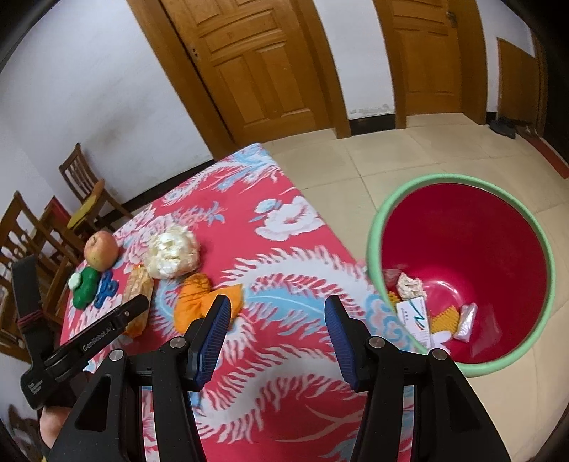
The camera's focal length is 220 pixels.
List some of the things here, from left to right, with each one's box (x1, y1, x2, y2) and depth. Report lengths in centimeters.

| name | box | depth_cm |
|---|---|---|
| apple | [84, 230, 119, 272] | 27.6 |
| blue plastic toy | [93, 270, 118, 309] | 27.0 |
| crumpled white plastic bag | [143, 225, 200, 279] | 20.4 |
| orange cloth | [173, 273, 243, 334] | 18.2 |
| clear plastic packet | [383, 264, 407, 289] | 34.7 |
| yellow sponge | [388, 291, 402, 310] | 33.6 |
| crumpled white paper | [396, 272, 426, 301] | 35.4 |
| yellow sponge | [431, 306, 460, 334] | 30.6 |

